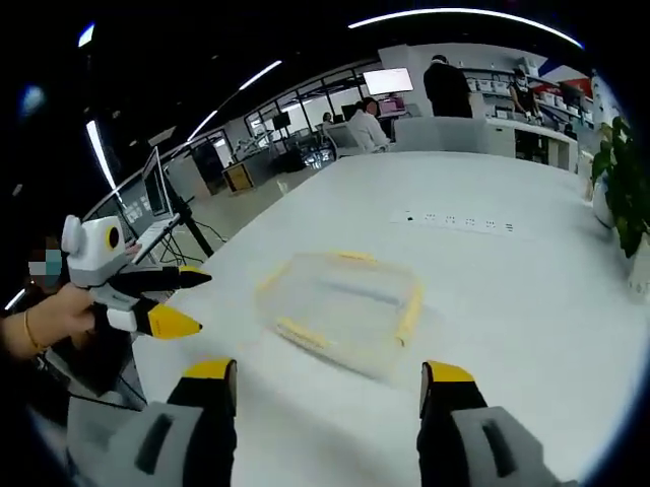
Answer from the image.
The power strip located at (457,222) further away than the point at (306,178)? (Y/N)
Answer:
N
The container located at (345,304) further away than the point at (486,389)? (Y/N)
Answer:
Y
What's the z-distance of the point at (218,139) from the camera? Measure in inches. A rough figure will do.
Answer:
approx. 202 inches
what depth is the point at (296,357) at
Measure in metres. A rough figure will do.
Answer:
approx. 0.25 metres
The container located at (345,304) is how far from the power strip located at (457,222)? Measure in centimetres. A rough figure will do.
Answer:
approx. 27 centimetres
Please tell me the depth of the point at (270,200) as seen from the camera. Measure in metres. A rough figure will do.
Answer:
approx. 3.26 metres
